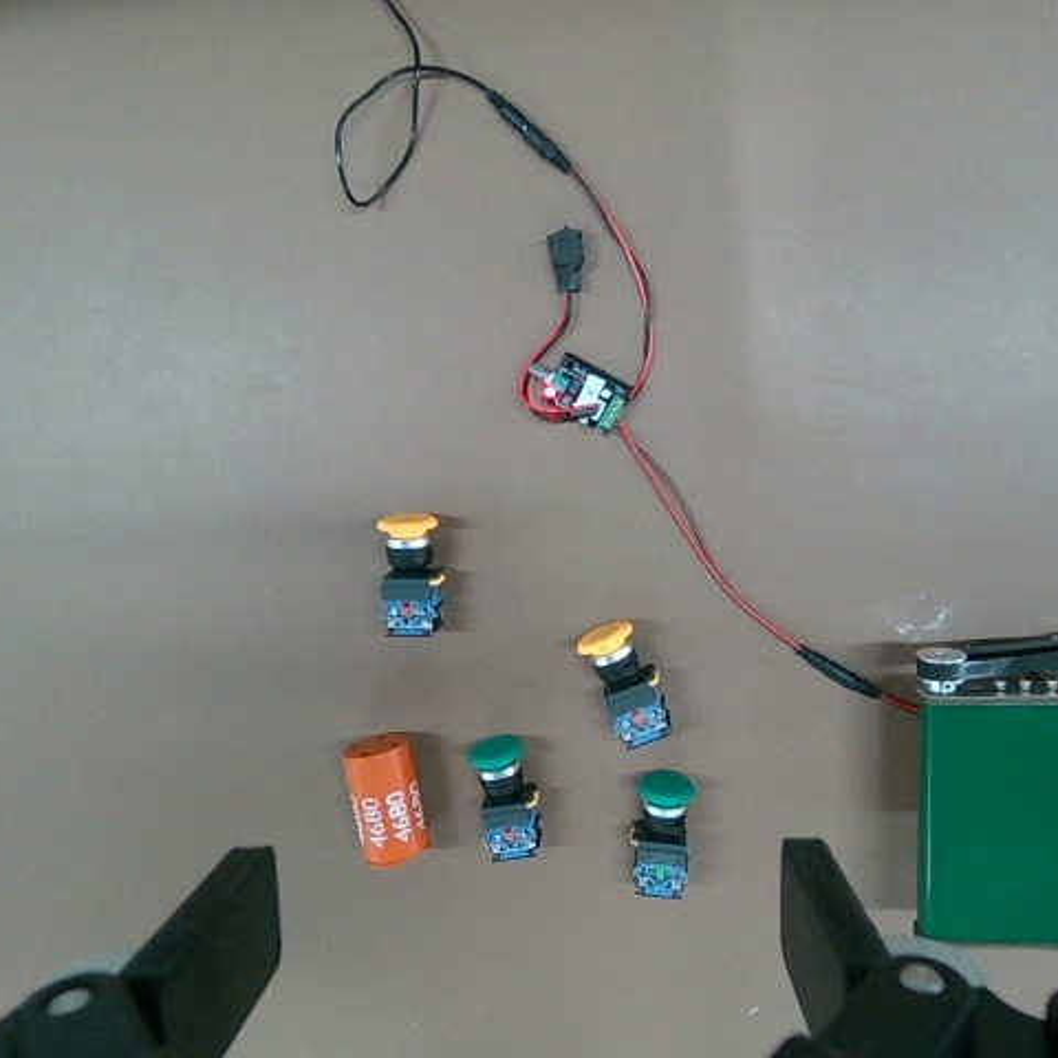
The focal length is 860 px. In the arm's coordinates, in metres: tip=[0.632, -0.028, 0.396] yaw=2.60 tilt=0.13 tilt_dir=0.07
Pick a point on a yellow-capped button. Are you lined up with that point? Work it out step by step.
Yellow-capped button: at (609, 638)
Where the gripper would land: (641, 532)
Offset right in the image ≈ -0.020 m
Offset up in the image ≈ -0.064 m
Image right, in the arm's axes = (cos(yaw), sin(yaw)) = (cos(2.60), sin(2.60)) = (-0.857, 0.516)
Image up, in the arm's axes = (-sin(yaw), cos(yaw)) = (-0.516, -0.857)
Move = offset right × image right + offset up × image up = -0.020 × (-0.857, 0.516) + (-0.064) × (-0.516, -0.857) = (0.050, 0.045) m
Target = tip + move = (0.632, -0.028) + (0.050, 0.045) = (0.682, 0.017) m
Length of the move = √(0.050² + 0.045²) = 0.067 m
Lined up (within 0.02 m)? 0.067 ≥ 0.02, so no
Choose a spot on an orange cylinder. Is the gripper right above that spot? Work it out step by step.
Orange cylinder: at (378, 765)
Where the gripper would land: (641, 532)
Offset right in the image ≈ -0.173 m
Offset up in the image ≈ -0.151 m
Image right, in the arm's axes = (cos(yaw), sin(yaw)) = (cos(2.60), sin(2.60)) = (-0.857, 0.516)
Image up, in the arm's axes = (-sin(yaw), cos(yaw)) = (-0.516, -0.857)
Move = offset right × image right + offset up × image up = -0.173 × (-0.857, 0.516) + (-0.151) × (-0.516, -0.857) = (0.226, 0.040) m
Target = tip + move = (0.632, -0.028) + (0.226, 0.040) = (0.858, 0.012) m
Length of the move = √(0.226² + 0.040²) = 0.230 m
Lined up (within 0.02 m)? 0.230 ≥ 0.02, so no
